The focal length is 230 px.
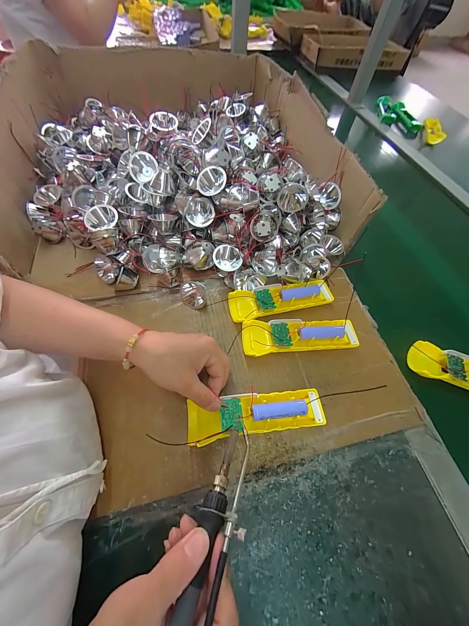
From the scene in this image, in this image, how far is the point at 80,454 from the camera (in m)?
0.213

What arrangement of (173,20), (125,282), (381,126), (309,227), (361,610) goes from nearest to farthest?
(361,610)
(125,282)
(309,227)
(381,126)
(173,20)

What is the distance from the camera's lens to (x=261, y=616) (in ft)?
0.685

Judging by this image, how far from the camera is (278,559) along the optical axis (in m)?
0.227

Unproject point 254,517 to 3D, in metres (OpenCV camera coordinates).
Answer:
(0.021, 0.217, 0.244)

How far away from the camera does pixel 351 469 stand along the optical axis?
263 mm

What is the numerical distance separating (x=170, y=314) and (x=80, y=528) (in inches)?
9.51

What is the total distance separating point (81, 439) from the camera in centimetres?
22.1

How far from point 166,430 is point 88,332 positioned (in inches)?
5.68

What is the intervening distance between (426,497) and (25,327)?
45.5 cm

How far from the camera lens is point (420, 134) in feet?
2.028

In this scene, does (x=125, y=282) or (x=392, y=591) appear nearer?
(x=392, y=591)

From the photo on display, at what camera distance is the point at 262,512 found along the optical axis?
24.6 cm

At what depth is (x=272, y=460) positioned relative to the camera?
26.4 cm

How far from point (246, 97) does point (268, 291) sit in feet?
1.443

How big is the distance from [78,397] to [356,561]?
0.323 meters

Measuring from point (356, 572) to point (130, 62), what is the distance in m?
0.893

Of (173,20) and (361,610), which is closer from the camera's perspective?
(361,610)

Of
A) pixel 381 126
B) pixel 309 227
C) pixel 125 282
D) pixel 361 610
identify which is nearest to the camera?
pixel 361 610

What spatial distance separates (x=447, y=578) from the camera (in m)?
0.213

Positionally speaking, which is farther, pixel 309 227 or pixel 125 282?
pixel 309 227

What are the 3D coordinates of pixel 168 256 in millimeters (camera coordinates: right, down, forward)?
(-102, -87, 353)

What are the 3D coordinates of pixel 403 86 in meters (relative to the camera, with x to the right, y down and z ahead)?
(0.592, -0.791, 0.806)
